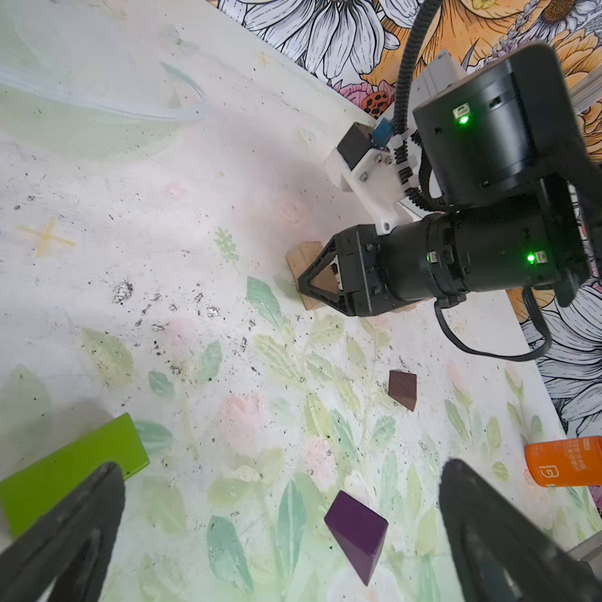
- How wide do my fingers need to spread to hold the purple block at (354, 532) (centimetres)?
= 3.8
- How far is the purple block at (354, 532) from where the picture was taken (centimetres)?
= 25.6
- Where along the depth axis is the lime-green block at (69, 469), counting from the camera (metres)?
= 0.167
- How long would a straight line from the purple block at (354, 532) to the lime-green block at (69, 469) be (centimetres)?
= 20.3
